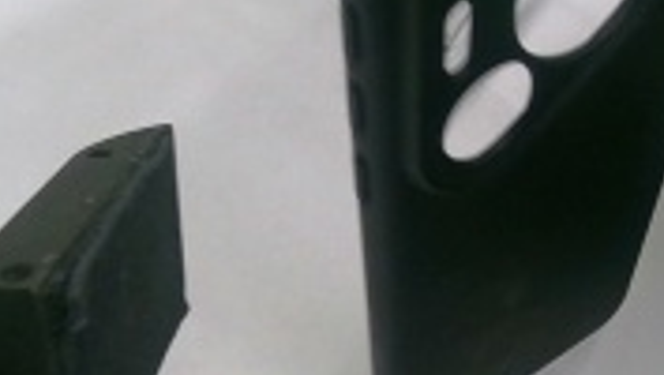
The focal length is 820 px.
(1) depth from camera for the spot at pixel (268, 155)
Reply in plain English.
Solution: Approximately 271 mm.
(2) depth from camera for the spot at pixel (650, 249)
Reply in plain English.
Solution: Approximately 302 mm.
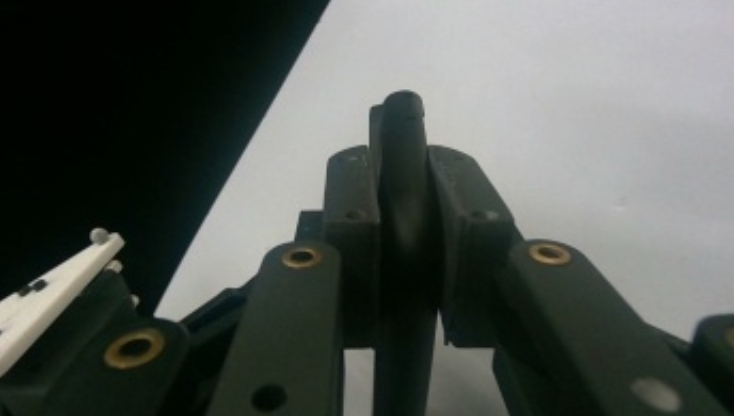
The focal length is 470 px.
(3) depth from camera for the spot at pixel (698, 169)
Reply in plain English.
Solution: Approximately 187 mm.
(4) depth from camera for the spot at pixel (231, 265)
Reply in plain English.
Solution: Approximately 429 mm.
